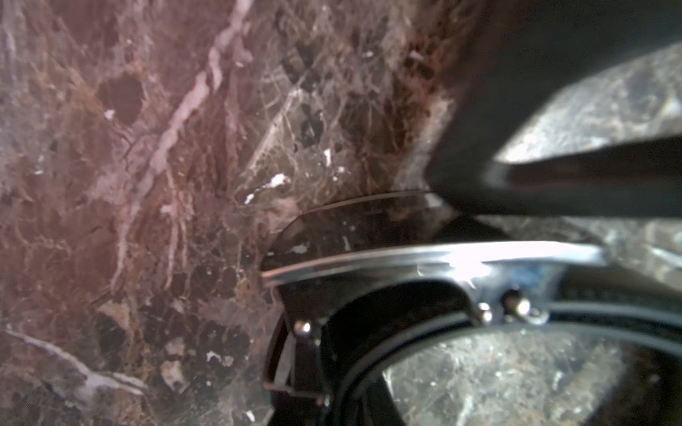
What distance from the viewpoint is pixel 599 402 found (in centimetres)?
9.2

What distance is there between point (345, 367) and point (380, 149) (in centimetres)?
6.2

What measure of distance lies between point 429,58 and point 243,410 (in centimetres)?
15.3

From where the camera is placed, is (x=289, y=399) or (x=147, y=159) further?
(x=147, y=159)

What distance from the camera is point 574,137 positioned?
0.074m

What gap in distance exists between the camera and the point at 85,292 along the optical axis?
0.104 metres

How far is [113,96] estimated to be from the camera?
8.5 cm

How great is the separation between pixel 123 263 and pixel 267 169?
7.4 cm

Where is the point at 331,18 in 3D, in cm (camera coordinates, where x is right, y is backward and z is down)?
(-0.1, -7.3, -5.4)

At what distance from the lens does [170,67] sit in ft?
0.267

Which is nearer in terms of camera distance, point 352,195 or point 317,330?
point 317,330

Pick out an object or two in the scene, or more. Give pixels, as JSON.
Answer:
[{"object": "bright metal buckle", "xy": [443, 258]}]

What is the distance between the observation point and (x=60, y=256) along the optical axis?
0.102 m

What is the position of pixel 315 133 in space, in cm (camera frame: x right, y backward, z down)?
(-0.7, -8.1, -2.4)

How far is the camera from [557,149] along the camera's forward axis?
2.95 inches

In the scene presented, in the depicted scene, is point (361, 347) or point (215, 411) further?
point (215, 411)

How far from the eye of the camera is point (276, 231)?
0.090 metres

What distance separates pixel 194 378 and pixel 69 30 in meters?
0.135
